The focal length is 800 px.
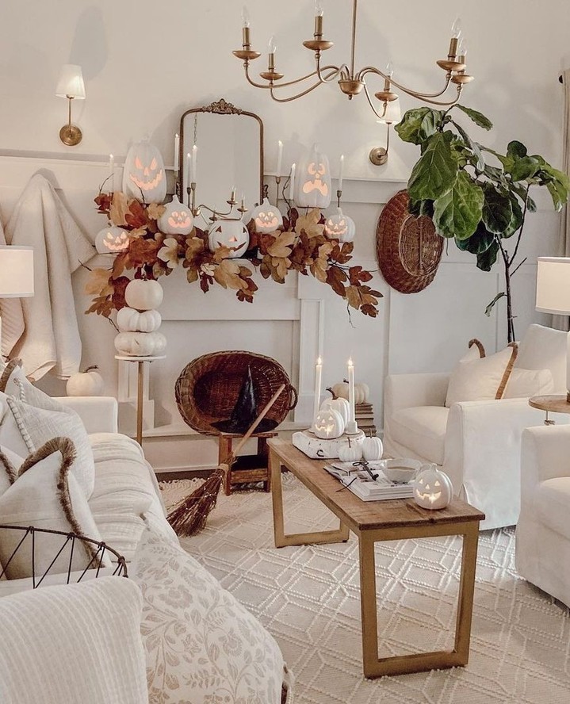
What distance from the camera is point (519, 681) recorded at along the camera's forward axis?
7.67ft

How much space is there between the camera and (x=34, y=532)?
147 centimetres

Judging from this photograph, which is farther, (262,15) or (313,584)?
(262,15)

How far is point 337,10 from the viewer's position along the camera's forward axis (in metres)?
4.58

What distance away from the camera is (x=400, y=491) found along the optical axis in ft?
8.36

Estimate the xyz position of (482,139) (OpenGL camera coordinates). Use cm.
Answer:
(121, 130, -488)

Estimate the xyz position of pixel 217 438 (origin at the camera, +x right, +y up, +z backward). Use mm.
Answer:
(-378, -483, -4469)

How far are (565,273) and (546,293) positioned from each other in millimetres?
127

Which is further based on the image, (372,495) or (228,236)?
(228,236)

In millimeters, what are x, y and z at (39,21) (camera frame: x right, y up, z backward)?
(-1284, 1725, -4160)

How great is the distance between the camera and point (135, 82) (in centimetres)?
433

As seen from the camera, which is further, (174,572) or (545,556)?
(545,556)

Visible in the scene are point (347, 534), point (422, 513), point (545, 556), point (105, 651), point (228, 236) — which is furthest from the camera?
point (228, 236)

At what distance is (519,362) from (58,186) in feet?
8.48

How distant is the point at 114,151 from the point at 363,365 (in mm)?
1906

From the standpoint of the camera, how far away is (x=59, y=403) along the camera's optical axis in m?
2.81

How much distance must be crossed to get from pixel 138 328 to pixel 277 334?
3.11ft

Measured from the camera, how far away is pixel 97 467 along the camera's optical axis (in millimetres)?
2838

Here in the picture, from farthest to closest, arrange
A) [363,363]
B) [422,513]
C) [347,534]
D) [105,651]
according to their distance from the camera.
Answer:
[363,363]
[347,534]
[422,513]
[105,651]

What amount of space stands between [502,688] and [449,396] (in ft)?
6.64

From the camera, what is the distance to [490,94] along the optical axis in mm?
4871

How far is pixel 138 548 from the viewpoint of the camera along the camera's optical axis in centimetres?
145

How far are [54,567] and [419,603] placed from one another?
172 centimetres
